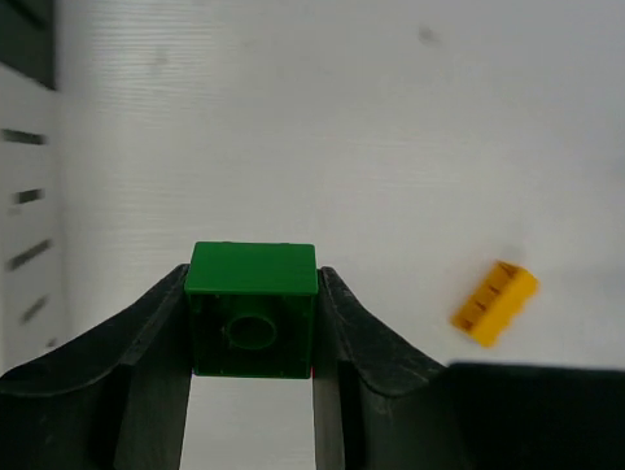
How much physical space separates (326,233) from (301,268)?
24.6cm

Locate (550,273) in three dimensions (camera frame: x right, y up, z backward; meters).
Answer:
(0.191, -0.031, -0.424)

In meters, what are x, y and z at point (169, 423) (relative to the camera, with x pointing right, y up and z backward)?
(-0.031, -0.040, -0.107)

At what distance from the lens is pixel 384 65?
0.37 m

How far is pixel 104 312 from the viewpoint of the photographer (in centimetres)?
34.6

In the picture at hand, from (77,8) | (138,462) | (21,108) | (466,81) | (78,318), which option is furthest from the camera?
(466,81)

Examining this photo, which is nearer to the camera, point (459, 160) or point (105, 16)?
point (105, 16)

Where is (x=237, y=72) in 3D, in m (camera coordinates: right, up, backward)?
(-0.052, 0.113, -0.345)

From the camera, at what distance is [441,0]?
37.2 centimetres

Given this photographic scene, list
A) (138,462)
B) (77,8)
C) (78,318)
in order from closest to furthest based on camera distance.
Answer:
1. (138,462)
2. (77,8)
3. (78,318)

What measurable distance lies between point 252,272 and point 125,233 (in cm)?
24.4

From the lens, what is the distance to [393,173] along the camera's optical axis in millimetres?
382

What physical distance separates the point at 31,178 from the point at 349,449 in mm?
257

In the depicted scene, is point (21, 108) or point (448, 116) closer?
point (21, 108)

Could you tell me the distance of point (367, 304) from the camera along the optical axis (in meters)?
0.39

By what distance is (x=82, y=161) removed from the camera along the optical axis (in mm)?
329

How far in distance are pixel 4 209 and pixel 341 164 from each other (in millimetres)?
226

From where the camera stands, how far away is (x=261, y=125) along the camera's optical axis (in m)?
0.35

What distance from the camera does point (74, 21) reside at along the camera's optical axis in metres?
0.32

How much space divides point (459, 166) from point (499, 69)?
79mm

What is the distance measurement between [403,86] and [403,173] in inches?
2.50

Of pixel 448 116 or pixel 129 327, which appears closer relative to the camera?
pixel 129 327

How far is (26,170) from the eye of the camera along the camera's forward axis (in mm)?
253
